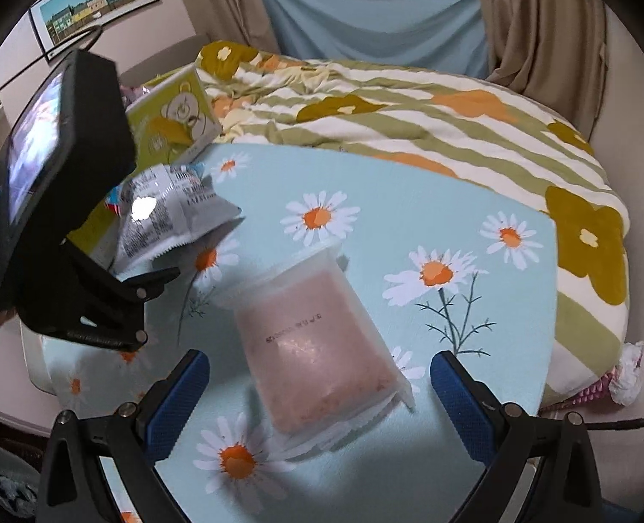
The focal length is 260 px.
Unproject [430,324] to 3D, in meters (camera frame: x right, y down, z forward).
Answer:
(0.064, 0.036, 0.141)

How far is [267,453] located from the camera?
0.377ft

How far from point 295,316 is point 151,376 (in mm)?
131

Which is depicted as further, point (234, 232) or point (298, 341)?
point (234, 232)

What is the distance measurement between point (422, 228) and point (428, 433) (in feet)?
0.445

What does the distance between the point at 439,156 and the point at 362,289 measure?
19.01 inches

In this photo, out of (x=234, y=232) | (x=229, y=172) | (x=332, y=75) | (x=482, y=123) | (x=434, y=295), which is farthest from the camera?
(x=332, y=75)

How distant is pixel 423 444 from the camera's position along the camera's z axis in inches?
4.10

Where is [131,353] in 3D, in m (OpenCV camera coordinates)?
(-0.157, 0.073, 0.164)

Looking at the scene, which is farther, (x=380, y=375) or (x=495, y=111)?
(x=495, y=111)

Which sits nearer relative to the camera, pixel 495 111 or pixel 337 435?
pixel 337 435

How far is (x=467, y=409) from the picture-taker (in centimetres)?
7.2

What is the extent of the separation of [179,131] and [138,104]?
73 millimetres

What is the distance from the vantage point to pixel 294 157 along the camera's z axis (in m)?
0.256

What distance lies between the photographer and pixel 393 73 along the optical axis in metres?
0.761

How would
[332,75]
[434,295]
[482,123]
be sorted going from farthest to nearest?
[332,75] → [482,123] → [434,295]

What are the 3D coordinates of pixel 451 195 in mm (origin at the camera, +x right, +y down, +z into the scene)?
(106, -56, 193)

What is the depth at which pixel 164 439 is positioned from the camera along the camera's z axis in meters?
0.060

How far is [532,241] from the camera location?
0.506 feet

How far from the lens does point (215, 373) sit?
0.482 feet

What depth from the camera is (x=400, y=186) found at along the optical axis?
8.15 inches

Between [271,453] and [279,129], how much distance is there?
0.697 meters

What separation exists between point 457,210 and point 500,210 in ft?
0.135
